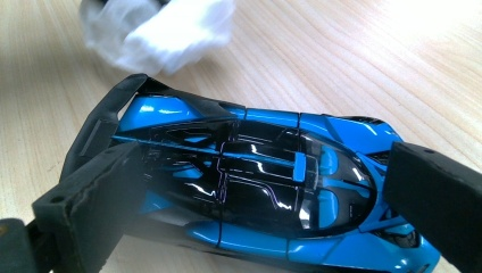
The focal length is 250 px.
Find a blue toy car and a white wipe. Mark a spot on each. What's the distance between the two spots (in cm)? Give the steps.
Blue toy car: at (265, 178), depth ≈ 8.8 cm
White wipe: at (148, 40), depth ≈ 11.7 cm
Offset across the image ≈ 8.0 cm
Depth offset = 11.7 - 8.8 = 2.9 cm
Distance = sqrt(offset across the image^2 + depth offset^2) = sqrt(8.0^2 + 2.9^2) = 8.5 cm
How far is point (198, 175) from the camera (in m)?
0.093
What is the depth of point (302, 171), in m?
0.089
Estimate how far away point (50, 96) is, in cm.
15.7
